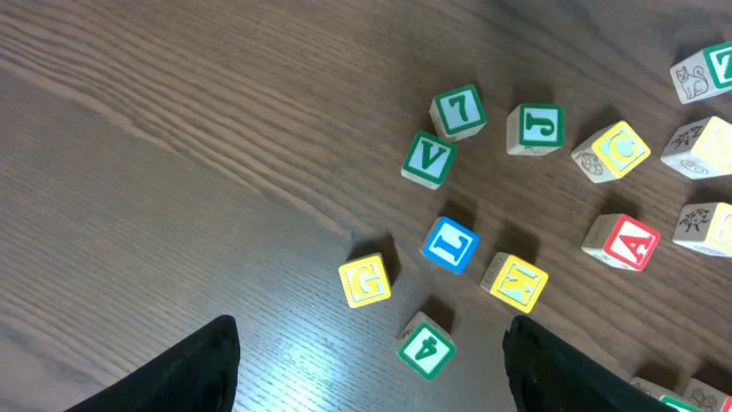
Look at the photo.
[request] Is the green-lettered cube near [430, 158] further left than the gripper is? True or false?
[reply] False
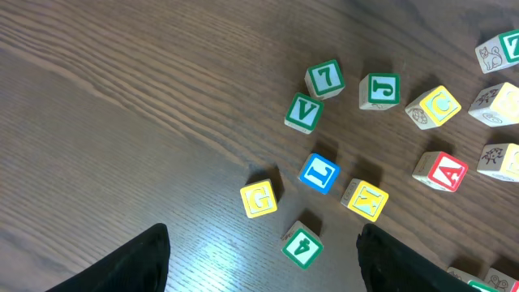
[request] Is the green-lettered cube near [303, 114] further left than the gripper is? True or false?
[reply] False
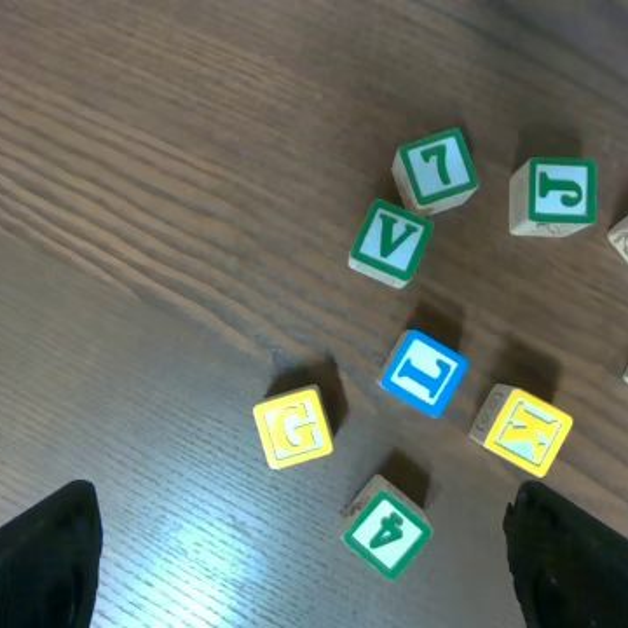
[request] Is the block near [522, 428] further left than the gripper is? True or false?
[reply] False
